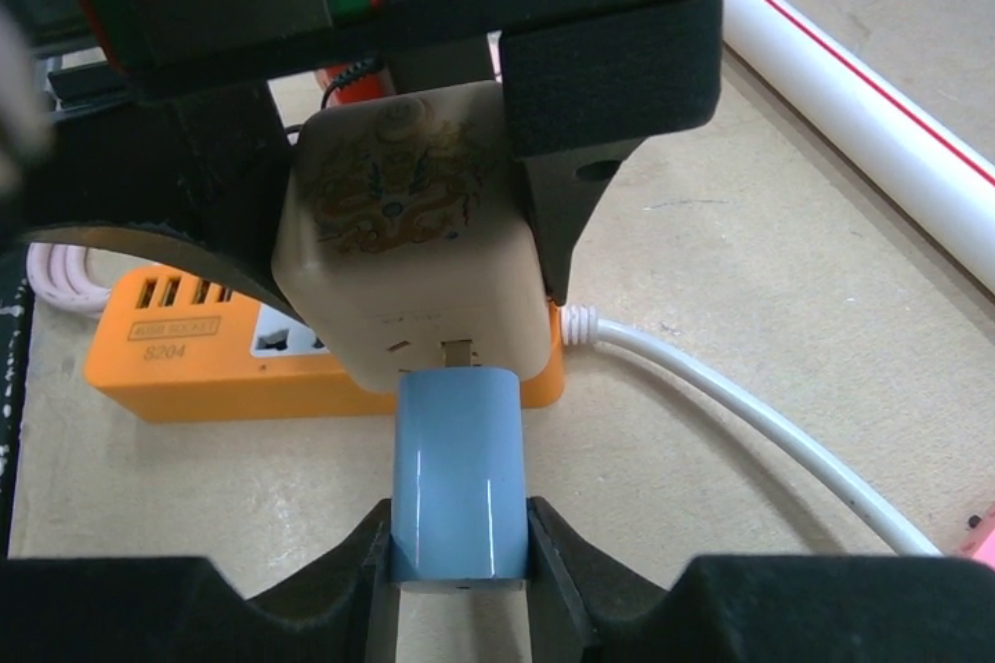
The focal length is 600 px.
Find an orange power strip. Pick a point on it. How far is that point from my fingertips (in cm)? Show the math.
Where the fingertips would meet: pixel (467, 446), depth ≈ 14.8 cm
Orange power strip: pixel (201, 358), depth ≈ 18.0 cm
Forward = object depth - fingertip depth = 18.0 - 14.8 = 3.2 cm
Right of the fingertips ≈ -8.1 cm
Down from the fingertips ≈ -2.1 cm
Straight-line distance = √(forward² + right² + down²) = √(3.2² + (-8.1)² + (-2.1)²) = 9.0 cm
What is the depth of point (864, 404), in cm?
16.8
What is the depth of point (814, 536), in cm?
15.6
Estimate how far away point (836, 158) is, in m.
0.21
